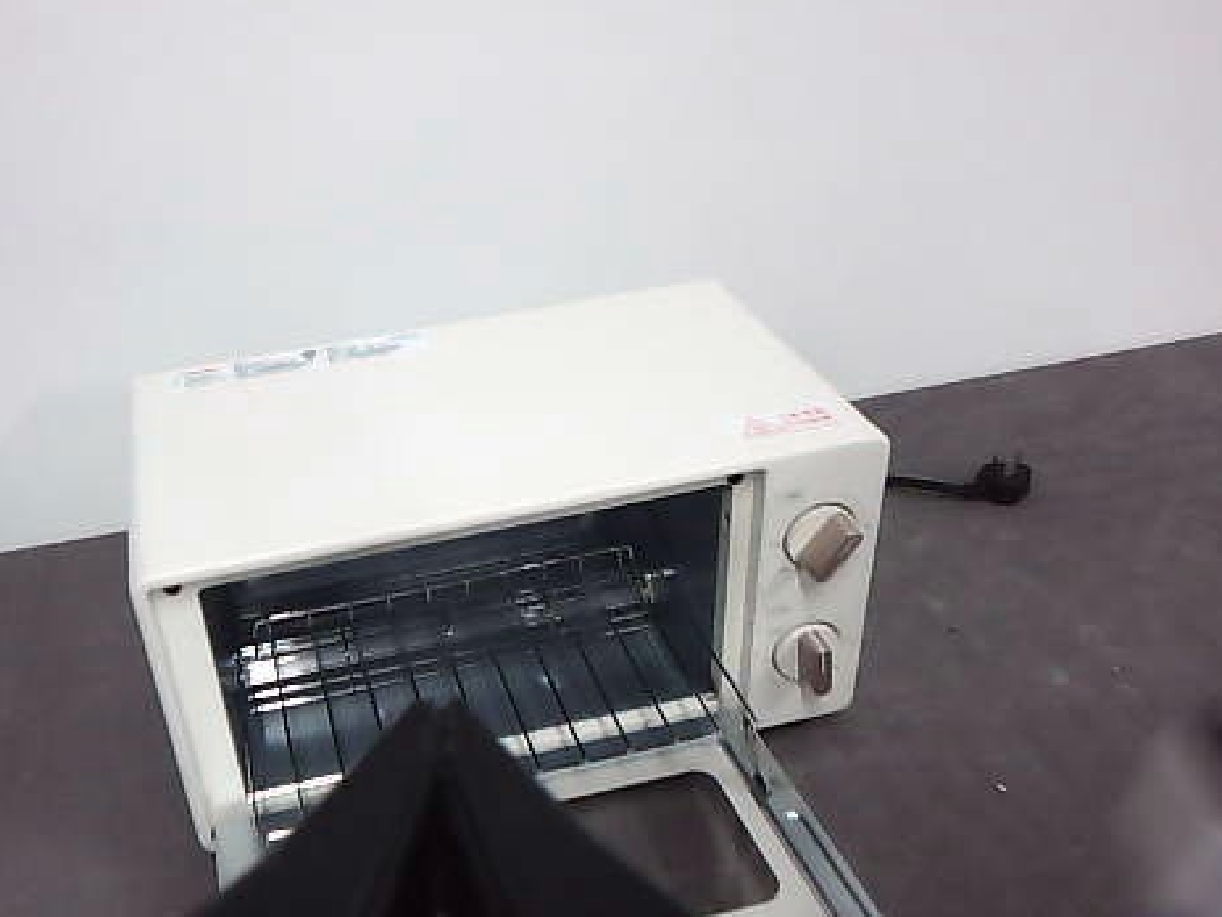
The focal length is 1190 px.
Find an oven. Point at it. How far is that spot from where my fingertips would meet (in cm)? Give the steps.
Where the fingertips would meet: pixel (446, 787), depth ≈ 12.3 cm
Oven: pixel (496, 420), depth ≈ 61.0 cm
Ahead = object depth - fingertip depth = 61.0 - 12.3 = 48.7 cm
Right of the fingertips ≈ 2.9 cm
Down from the fingertips ≈ -7.1 cm
Straight-line distance = √(ahead² + right² + down²) = √(48.7² + 2.9² + (-7.1)²) = 49.3 cm
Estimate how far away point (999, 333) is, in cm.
100.5
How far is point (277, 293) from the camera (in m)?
0.86
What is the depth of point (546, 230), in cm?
87.5
